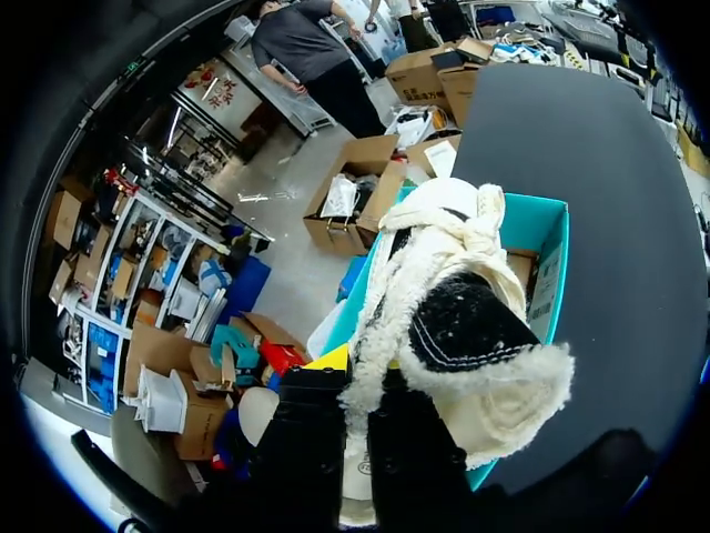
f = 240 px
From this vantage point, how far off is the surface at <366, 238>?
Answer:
1.175 m or so.
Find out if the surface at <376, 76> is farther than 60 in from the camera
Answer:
Yes.
